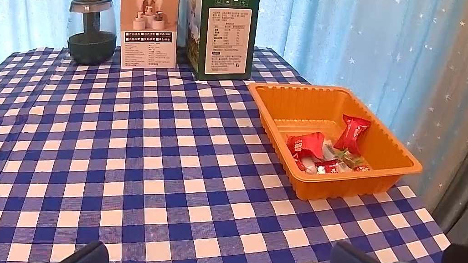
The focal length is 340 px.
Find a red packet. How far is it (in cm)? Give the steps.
Position in the image: (357, 127)
Edge pixels: (347, 150), (357, 117)
Span in the image = √((357 − 347)² + (150 − 117)²) = 34 px
Actual span ≈ 5.9 cm
Depth = focal length × actual span ÷ span in the image = 340 × 5.9 ÷ 34 = 59.0 cm
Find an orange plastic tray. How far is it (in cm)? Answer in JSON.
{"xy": [291, 110], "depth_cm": 62.5}
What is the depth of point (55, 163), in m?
0.469
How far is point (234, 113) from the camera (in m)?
0.632
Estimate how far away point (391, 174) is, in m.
0.420
